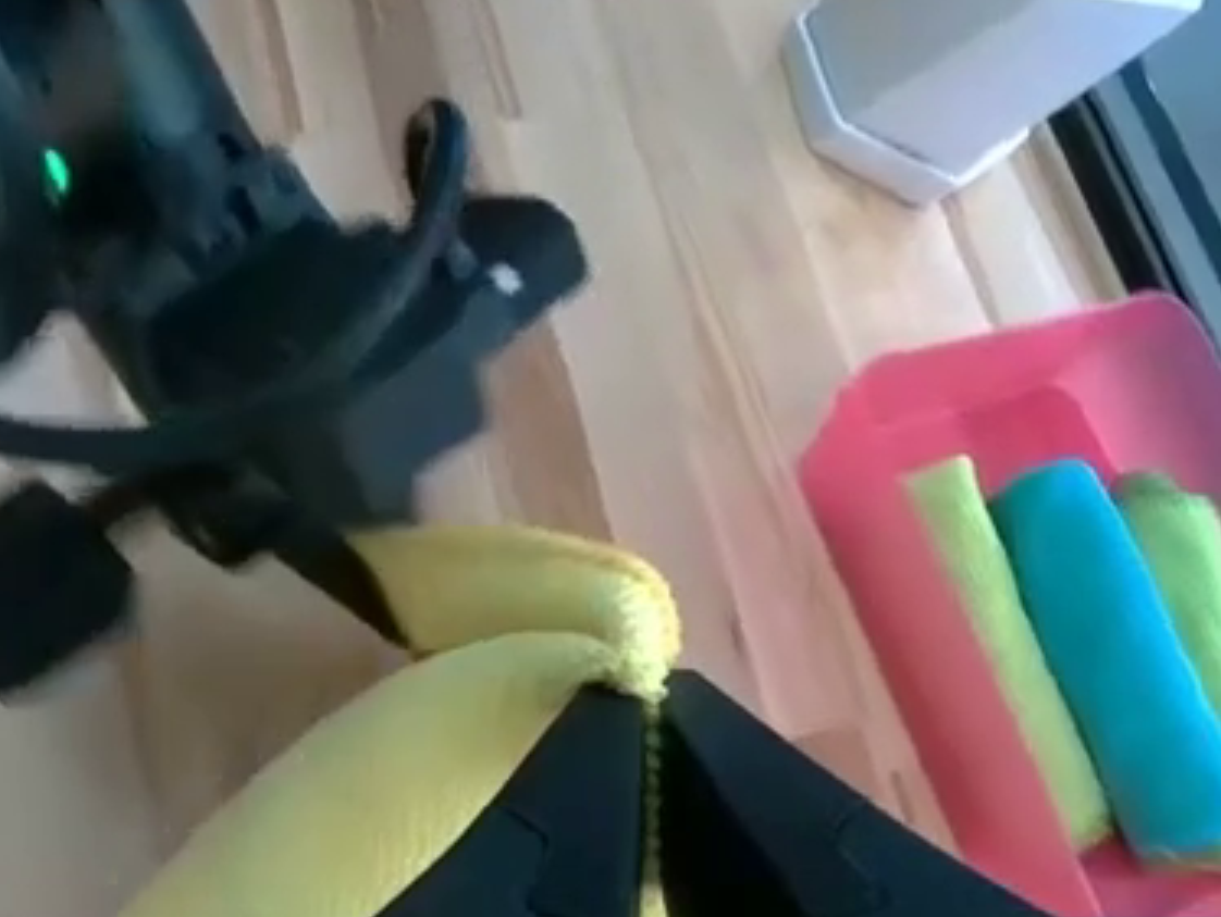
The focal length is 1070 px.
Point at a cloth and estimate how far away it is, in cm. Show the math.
Location: (945, 484)
Edges: (934, 464), (1105, 834)
Span in the image = sqrt((1105 - 934)^2 + (834 - 464)^2) = 408 px
Real span: about 16.1 cm
Distance from the camera = focal length * real span / span in the image = 1070 * 16.1 / 408 = 42.2 cm
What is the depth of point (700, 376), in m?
0.46
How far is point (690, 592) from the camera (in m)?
0.43
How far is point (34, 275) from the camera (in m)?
0.17
